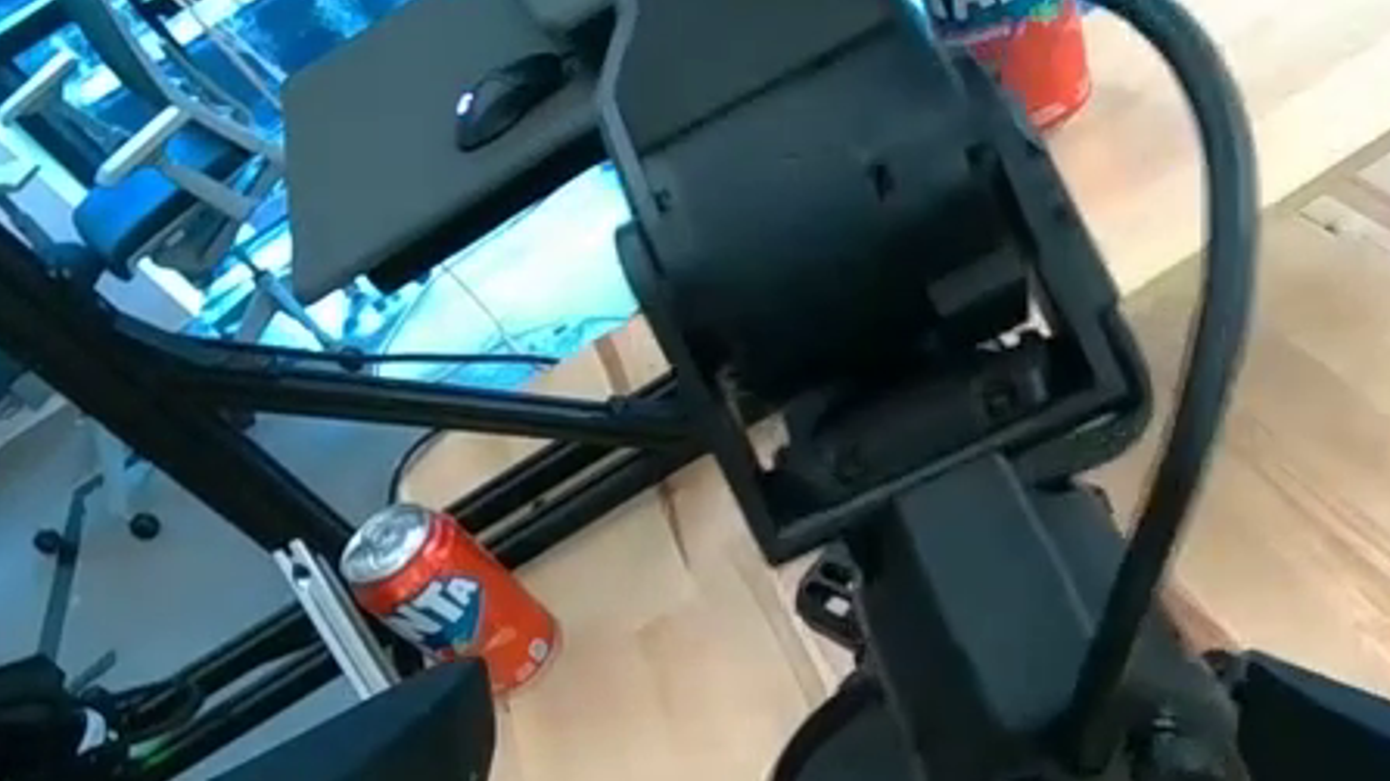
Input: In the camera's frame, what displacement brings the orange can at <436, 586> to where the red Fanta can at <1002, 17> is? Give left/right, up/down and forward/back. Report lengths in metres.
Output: 0.281 m to the right, 0.251 m up, 0.105 m back
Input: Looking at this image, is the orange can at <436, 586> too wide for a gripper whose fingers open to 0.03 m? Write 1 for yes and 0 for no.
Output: 1
